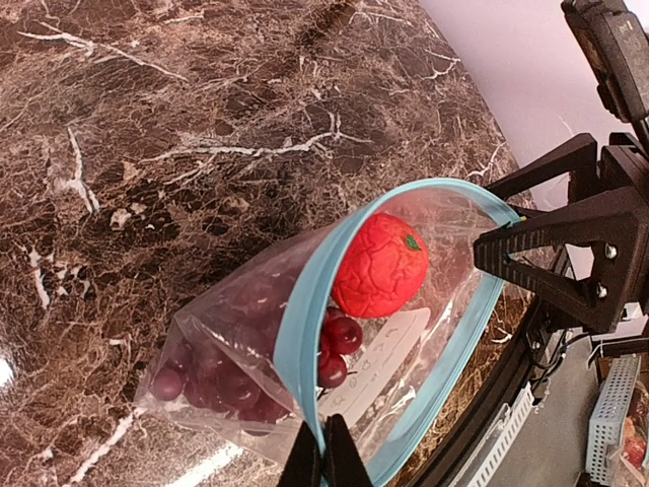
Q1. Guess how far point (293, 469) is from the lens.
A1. Roughly 6.4 cm.

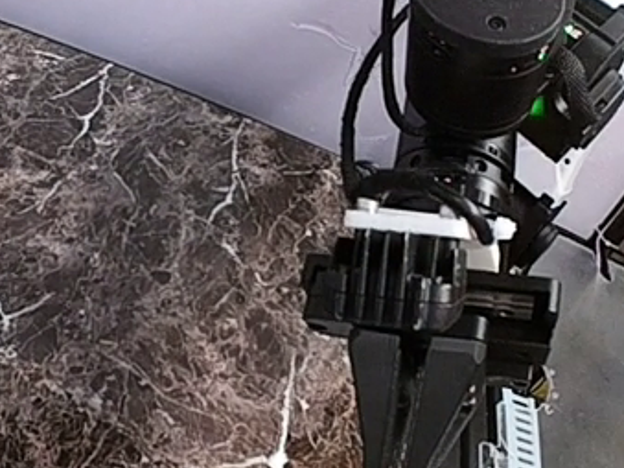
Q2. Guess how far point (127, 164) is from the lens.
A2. Roughly 58.5 cm.

